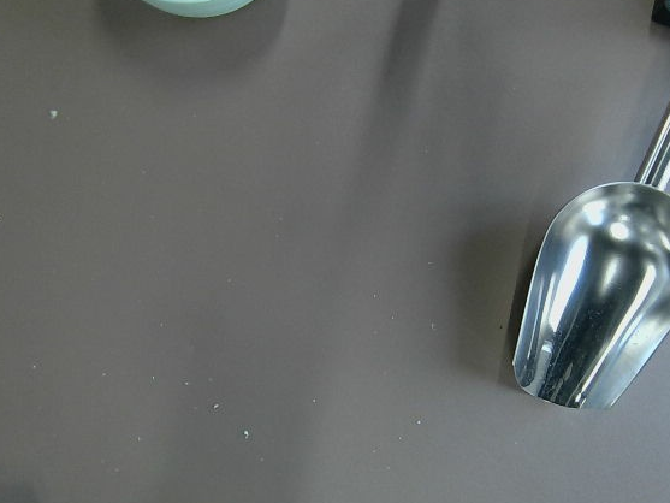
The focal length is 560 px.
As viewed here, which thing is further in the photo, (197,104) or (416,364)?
(197,104)

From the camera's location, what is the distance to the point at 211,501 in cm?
36.0

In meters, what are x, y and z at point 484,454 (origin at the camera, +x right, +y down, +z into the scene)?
(0.098, 0.133, 0.360)

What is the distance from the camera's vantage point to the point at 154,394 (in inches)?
14.52

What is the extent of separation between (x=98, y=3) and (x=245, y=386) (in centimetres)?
28.9

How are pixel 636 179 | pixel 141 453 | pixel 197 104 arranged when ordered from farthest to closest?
pixel 197 104 > pixel 141 453 > pixel 636 179

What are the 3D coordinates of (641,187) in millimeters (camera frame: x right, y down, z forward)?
(185, -39, 330)

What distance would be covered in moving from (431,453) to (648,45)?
12.73 inches

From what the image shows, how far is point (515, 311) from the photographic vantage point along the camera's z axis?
37.1 centimetres

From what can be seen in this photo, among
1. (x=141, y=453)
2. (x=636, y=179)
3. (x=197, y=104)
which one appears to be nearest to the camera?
(x=636, y=179)

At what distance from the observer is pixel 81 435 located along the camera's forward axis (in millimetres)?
366

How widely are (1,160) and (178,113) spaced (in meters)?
0.125

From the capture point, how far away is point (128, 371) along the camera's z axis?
0.371 m

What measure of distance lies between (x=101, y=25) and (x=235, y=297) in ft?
0.707

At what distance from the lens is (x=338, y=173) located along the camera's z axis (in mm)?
384

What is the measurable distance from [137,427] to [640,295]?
1.094 feet

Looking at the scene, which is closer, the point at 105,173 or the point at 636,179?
the point at 636,179

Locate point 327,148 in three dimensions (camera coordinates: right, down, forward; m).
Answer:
(-0.005, -0.071, 0.386)

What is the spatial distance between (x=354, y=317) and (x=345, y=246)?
48 millimetres

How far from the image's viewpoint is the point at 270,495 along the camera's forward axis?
0.360 meters

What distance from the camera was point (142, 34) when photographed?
39.9 cm

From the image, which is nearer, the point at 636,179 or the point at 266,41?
the point at 636,179

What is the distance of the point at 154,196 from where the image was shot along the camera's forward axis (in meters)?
0.385
